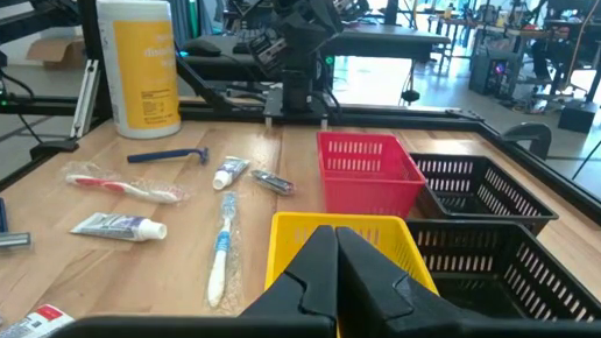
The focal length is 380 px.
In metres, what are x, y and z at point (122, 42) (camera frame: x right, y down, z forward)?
(-0.266, -0.189, 0.570)

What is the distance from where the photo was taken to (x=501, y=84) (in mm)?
4355

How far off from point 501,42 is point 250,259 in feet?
15.607

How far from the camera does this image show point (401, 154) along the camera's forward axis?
0.485 m

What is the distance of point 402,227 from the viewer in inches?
12.45

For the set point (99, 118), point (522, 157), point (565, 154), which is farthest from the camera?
point (565, 154)

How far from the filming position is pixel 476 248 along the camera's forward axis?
34.3cm

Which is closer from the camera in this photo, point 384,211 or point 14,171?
point 384,211

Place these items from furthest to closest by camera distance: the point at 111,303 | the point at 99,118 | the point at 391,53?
the point at 391,53 → the point at 99,118 → the point at 111,303

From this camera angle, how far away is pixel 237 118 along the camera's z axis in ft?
2.426

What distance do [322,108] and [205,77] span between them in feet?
1.453

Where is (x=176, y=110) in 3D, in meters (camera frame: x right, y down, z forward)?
(-0.216, -0.102, 0.662)

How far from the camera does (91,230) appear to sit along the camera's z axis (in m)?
0.380

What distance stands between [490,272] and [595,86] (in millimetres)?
4582

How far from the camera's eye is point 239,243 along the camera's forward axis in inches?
15.15

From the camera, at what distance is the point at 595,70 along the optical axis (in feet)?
12.315

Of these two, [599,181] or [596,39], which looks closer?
[599,181]

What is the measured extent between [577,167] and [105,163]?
328.1cm

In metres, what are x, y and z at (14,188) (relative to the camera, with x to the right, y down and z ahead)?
(-0.352, 0.024, 0.465)

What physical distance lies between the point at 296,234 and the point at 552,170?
444 mm

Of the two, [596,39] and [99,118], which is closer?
[99,118]

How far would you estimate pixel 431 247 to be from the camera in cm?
34.1

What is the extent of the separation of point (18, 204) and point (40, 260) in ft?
0.408
